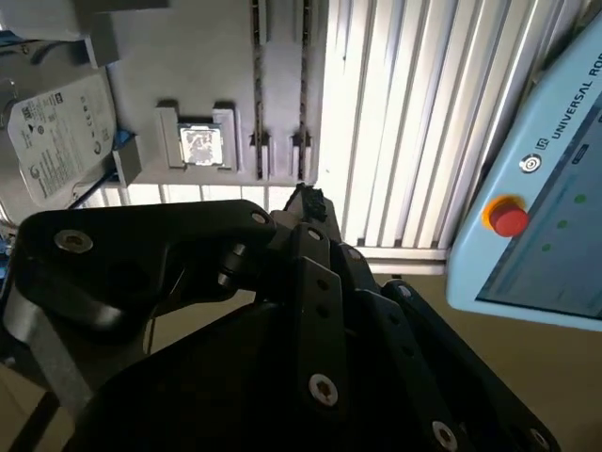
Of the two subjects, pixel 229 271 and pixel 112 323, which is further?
pixel 229 271

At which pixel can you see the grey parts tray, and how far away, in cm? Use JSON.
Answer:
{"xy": [189, 56], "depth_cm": 28.6}

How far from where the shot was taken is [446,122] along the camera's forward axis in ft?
1.065

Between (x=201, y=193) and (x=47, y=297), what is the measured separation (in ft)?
0.986

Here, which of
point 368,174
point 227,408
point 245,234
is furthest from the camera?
point 368,174

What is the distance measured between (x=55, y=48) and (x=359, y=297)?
247mm

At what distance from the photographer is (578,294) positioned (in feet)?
1.292

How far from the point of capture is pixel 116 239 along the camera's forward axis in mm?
77

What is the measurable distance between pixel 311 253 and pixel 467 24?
271 millimetres

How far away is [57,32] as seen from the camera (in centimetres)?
15.6

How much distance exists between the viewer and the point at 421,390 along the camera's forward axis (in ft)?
0.233

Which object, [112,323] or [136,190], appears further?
[136,190]

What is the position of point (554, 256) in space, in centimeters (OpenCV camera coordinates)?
(25.4, 3.1, 36.7)

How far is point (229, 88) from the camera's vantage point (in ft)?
0.981

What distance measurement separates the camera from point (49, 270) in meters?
0.065

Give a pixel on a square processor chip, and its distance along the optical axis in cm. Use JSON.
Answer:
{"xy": [199, 143], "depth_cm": 31.2}

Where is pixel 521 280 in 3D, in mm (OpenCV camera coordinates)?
(229, 57, 382)

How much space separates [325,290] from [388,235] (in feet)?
1.013

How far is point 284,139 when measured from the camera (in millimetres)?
322

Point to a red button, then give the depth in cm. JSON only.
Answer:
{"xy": [508, 215], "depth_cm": 31.6}
